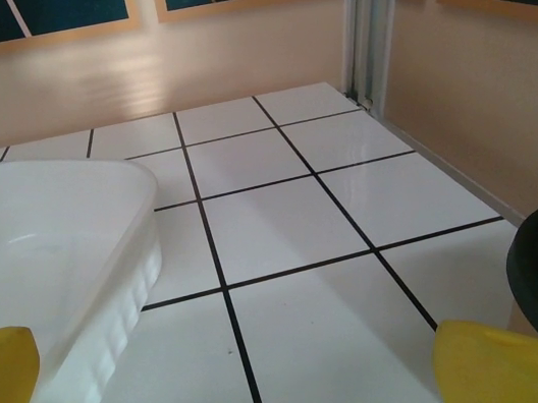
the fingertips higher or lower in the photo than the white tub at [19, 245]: lower
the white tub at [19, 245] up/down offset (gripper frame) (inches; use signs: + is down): 3.8
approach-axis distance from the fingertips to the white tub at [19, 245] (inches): 7.4
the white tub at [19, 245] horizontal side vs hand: left
